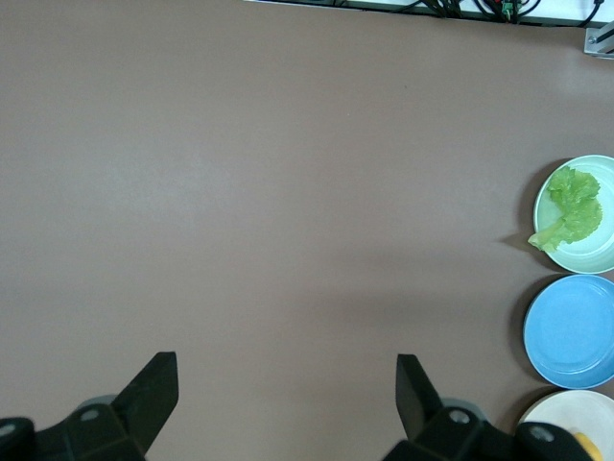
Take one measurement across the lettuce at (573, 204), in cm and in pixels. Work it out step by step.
Actual size ≈ 12.0 cm
Endpoints: (560, 242), (584, 173)
Size in the image = √((584 - 560)² + (242 - 173)²) = 73 px
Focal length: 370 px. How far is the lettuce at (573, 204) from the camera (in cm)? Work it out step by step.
Depth = focal length · actual size / size in the image = 370 · 12.0 / 73 = 60.8 cm
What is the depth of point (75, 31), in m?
0.578
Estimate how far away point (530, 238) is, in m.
0.607
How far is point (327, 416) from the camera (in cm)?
63.3
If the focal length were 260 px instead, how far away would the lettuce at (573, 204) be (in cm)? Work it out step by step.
Depth = focal length · actual size / size in the image = 260 · 12.0 / 73 = 42.7 cm
